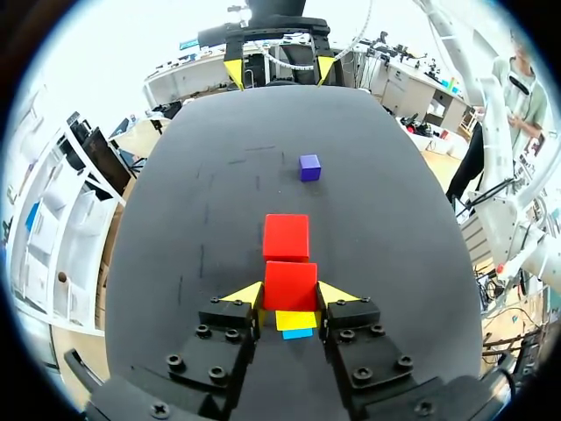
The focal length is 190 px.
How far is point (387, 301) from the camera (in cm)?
20.0
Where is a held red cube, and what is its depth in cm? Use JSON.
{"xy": [291, 285], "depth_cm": 9.9}
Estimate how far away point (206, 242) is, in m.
0.246
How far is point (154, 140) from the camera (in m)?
0.865
